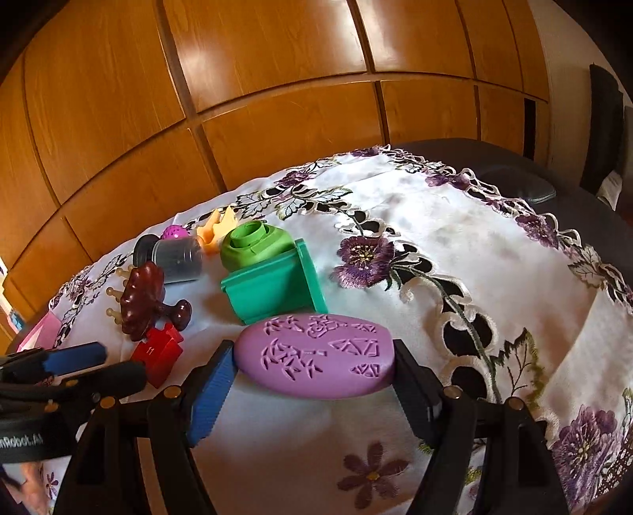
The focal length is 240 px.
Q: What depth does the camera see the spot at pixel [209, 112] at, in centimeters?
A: 35.2 centimeters
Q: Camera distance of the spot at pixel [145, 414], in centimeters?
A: 6.1 centimeters
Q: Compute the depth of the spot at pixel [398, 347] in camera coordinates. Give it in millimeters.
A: 103 millimeters
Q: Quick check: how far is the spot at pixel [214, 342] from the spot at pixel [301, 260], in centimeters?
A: 8.2 centimeters
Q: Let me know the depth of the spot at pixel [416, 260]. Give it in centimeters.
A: 16.3 centimeters
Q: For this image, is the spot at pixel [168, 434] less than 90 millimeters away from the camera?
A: yes
